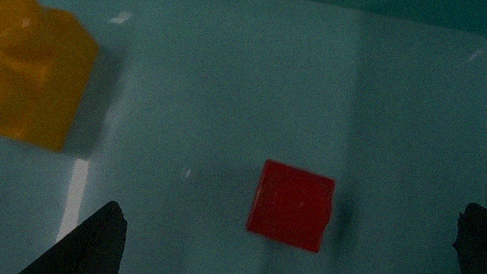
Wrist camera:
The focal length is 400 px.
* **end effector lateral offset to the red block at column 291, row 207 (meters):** 0.005 right
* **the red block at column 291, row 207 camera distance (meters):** 0.141
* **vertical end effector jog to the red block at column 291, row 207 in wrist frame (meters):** 0.029 down
